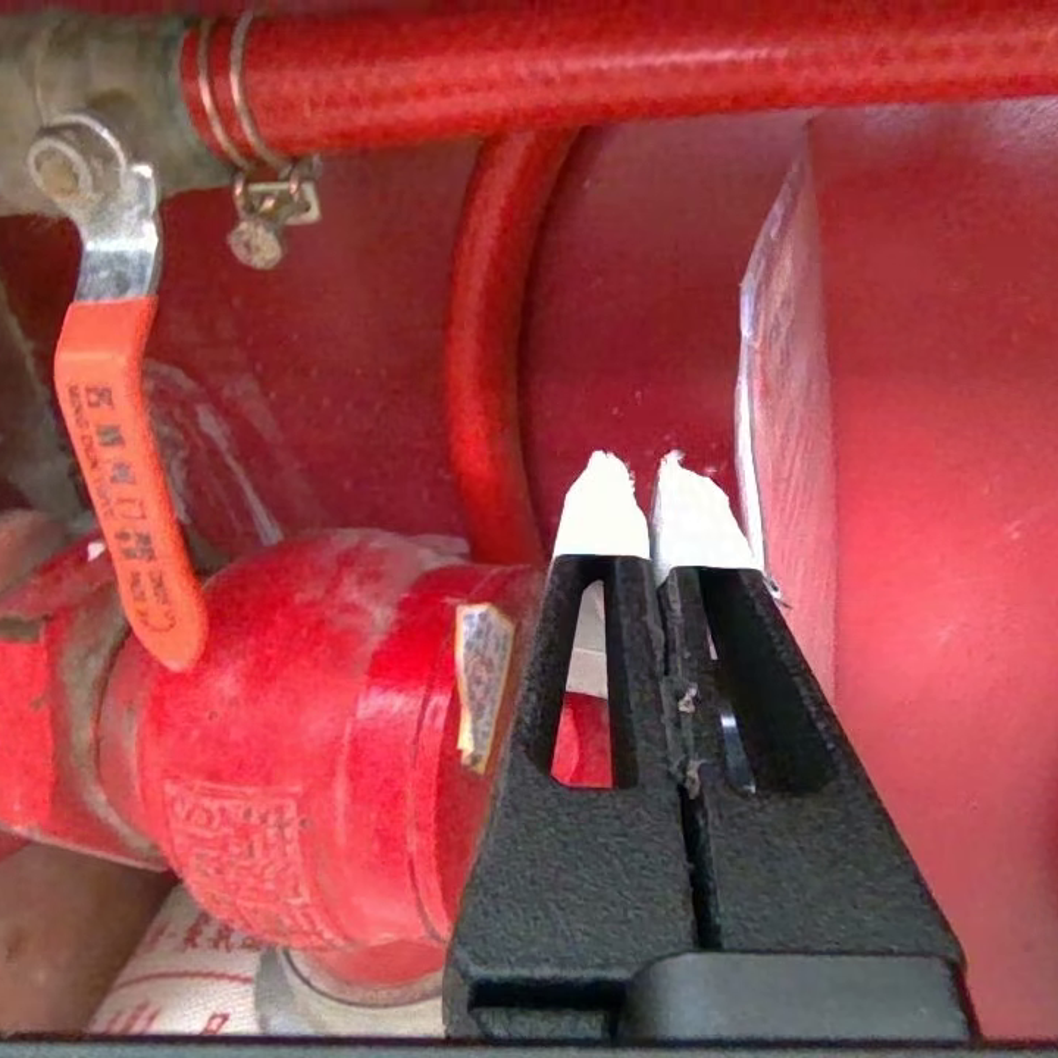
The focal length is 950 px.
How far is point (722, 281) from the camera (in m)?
0.238
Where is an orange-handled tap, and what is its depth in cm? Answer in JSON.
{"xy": [106, 193], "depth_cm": 16.1}
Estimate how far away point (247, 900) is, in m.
0.206
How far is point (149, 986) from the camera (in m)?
0.336
